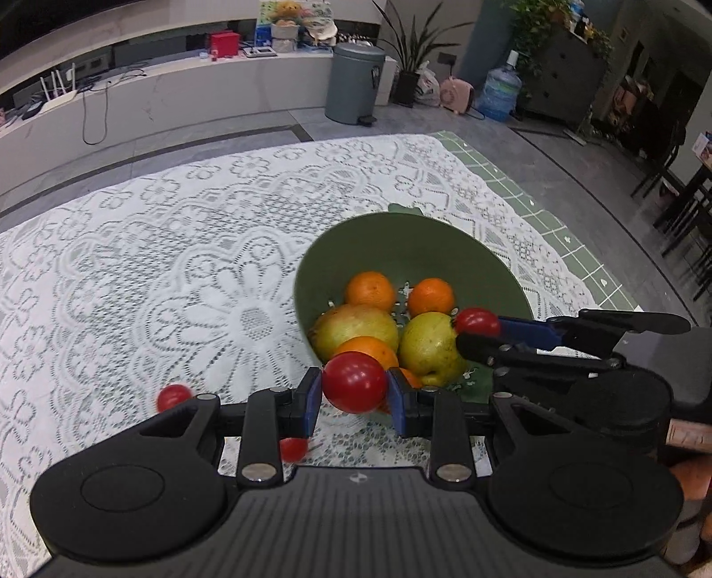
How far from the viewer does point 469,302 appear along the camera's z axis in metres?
0.323

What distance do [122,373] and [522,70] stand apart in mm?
2862

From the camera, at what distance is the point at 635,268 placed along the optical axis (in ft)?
4.345

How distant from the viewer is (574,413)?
0.326 ft

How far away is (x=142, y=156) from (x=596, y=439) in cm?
161.0

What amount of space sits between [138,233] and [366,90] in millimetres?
1435

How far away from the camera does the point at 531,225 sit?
0.492 metres

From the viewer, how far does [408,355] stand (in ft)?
0.849

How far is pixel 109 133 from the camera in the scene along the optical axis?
109.3 cm

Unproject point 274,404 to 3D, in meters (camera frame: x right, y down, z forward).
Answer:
(-0.025, 0.033, 0.096)

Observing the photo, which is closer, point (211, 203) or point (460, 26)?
point (211, 203)

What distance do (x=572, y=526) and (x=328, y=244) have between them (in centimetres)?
26.0

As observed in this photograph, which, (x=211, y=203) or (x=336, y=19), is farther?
(x=336, y=19)

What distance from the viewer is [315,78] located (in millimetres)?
1447

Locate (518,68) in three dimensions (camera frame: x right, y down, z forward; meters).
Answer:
(1.233, -1.750, 1.869)

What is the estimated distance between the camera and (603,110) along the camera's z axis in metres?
2.877

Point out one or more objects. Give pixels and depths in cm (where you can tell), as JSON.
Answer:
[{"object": "white lace tablecloth", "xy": [178, 266]}, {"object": "green bowl", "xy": [414, 249], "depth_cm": 32.6}]

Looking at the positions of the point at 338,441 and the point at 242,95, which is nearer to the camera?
the point at 338,441
